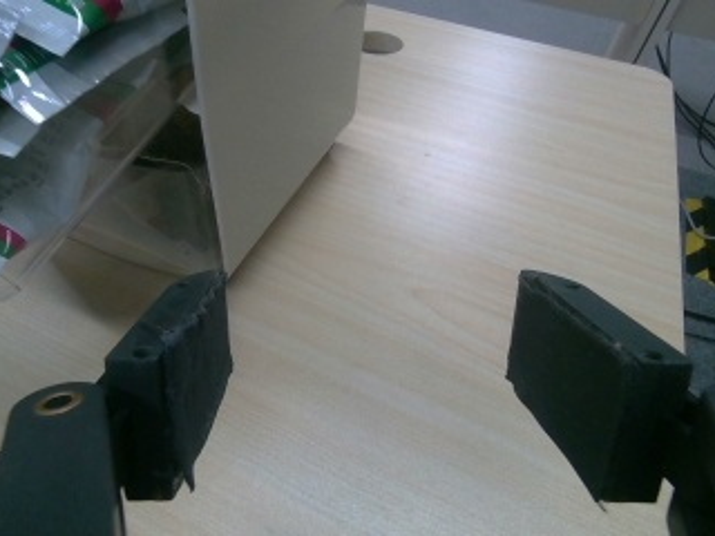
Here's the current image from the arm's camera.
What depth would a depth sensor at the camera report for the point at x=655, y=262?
27.7 cm
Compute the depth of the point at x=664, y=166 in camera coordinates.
34.4 cm
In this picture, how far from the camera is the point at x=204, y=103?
14.8 cm
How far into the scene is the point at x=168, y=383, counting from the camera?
6.7 cm
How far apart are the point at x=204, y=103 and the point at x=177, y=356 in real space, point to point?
10.2 cm
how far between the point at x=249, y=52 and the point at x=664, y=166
30.5 cm
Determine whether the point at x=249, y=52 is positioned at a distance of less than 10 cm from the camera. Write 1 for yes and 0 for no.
0
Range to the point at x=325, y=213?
27.6 cm
